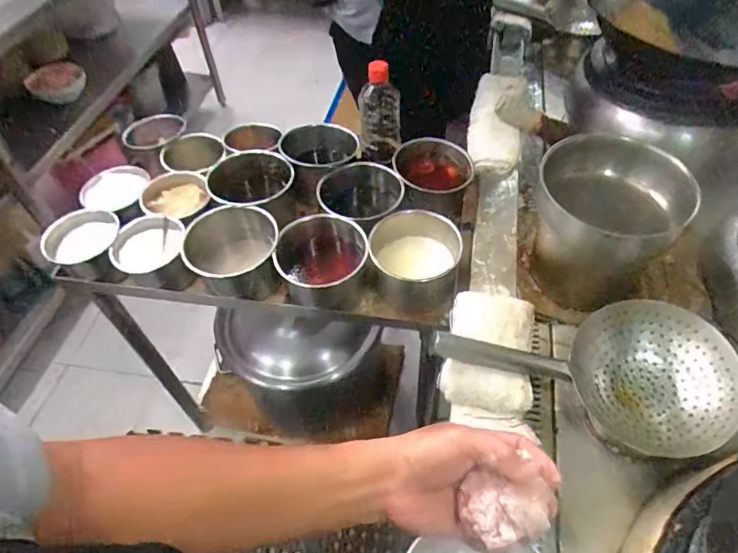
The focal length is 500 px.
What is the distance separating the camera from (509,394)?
0.636 meters

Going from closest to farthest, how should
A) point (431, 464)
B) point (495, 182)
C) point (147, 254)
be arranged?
point (431, 464)
point (147, 254)
point (495, 182)

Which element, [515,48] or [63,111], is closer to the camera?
[515,48]

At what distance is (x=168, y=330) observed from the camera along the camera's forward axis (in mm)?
1375

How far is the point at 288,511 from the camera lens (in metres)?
0.373

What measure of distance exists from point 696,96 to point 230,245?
0.998 meters

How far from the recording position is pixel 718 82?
3.232 ft

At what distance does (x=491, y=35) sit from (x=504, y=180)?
1.298ft

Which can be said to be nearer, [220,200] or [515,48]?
[220,200]

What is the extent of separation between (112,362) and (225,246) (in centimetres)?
79.2

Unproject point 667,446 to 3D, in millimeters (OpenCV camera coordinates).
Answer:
(395, 225, 630)

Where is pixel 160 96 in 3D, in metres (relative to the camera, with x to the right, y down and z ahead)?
(-0.864, -0.753, 2.180)

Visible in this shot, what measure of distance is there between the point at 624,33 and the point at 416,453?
1017 mm

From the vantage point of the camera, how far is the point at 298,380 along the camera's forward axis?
1.031m

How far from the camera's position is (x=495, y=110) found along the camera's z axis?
3.377 ft

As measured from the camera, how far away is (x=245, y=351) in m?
1.096

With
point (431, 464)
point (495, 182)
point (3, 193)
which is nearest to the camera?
point (431, 464)

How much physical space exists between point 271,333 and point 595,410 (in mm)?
668

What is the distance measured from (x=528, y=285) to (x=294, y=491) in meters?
0.566

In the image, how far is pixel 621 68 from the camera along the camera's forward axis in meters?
1.027

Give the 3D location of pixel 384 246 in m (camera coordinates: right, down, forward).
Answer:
(0.028, -0.052, 0.874)

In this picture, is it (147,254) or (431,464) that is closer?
(431,464)

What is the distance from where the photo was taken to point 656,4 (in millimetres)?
1050
